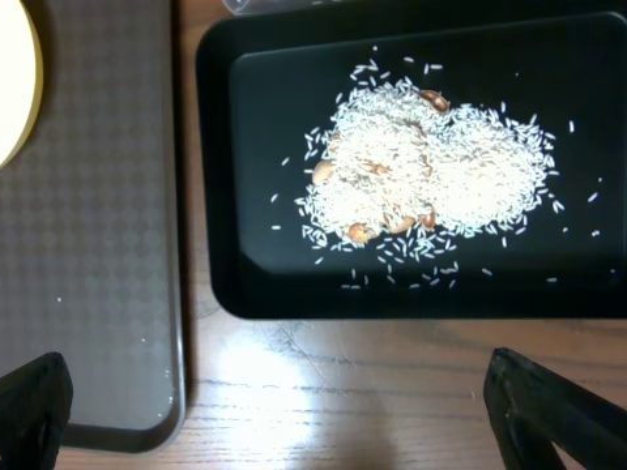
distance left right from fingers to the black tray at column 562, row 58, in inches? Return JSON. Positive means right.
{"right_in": 7.0}
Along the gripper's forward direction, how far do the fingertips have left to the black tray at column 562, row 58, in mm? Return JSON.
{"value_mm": 206}
